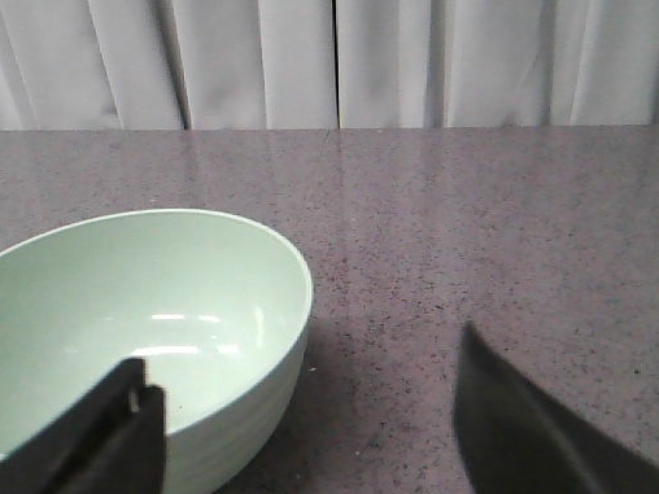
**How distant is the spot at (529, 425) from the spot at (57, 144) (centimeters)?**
around 80.0 cm

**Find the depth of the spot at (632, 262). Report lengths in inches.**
around 20.0 in

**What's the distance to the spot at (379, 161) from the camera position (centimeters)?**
around 69.3 cm

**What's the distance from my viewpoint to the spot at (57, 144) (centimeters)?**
around 78.2 cm

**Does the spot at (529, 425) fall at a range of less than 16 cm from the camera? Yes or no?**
yes

